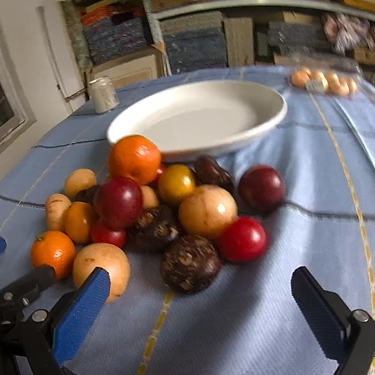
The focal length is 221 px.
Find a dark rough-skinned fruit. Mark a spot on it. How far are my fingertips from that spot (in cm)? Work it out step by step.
Where the fingertips would meet: at (201, 268), depth ≈ 12.9 cm
Dark rough-skinned fruit: at (191, 263), depth ≈ 14.0 cm
Forward = object depth - fingertip depth = 14.0 - 12.9 = 1.1 cm
Right of the fingertips ≈ -0.7 cm
Down from the fingertips ≈ -0.1 cm
Total distance = √(forward² + right² + down²) = √(1.1² + (-0.7)² + (-0.1)²) = 1.3 cm
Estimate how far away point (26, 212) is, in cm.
25.9
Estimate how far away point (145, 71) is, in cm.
119.1
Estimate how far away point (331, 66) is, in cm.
33.8
